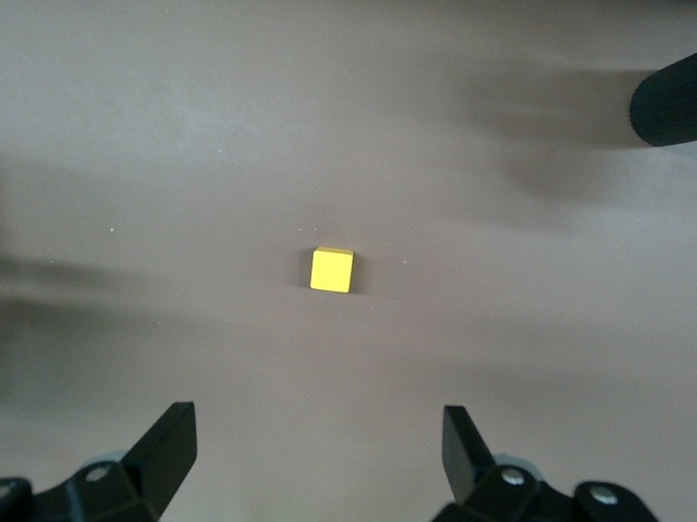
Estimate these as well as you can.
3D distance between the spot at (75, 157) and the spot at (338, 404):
20.1 in
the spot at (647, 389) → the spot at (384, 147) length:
20.0 in
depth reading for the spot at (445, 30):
21.2 in
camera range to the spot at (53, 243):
23.6 in
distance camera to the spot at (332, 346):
23.9 in
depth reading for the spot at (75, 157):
22.9 in
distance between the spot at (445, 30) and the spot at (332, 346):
17.7 in
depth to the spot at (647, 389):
23.6 in
